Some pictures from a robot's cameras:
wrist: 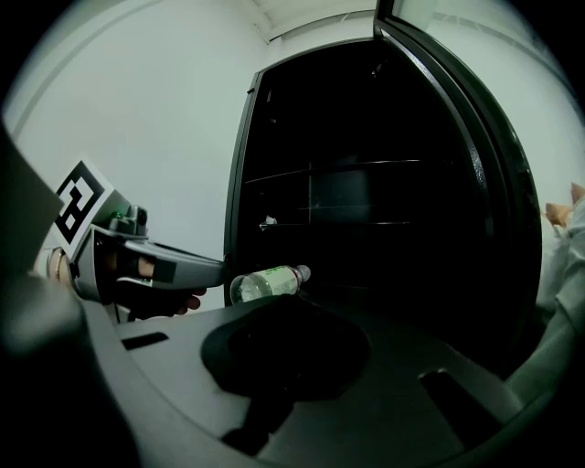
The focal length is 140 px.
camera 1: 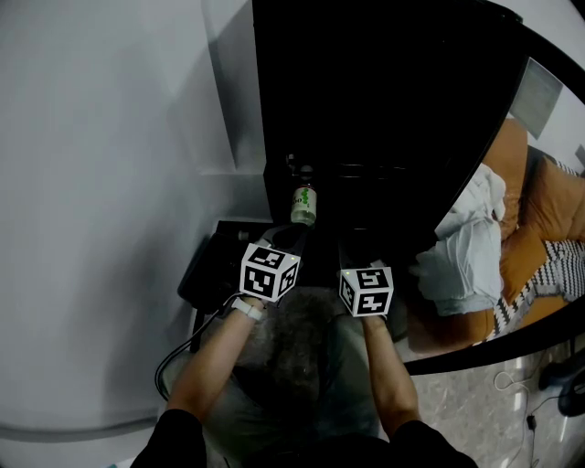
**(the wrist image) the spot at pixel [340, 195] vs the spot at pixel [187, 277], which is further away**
the spot at pixel [340, 195]

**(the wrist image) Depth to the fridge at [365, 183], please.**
about 41.2 cm

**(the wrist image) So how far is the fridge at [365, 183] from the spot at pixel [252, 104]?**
about 39.5 cm

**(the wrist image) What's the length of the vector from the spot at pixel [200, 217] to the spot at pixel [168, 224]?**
about 13.0 cm

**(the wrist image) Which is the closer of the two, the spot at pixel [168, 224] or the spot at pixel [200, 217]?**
the spot at pixel [168, 224]

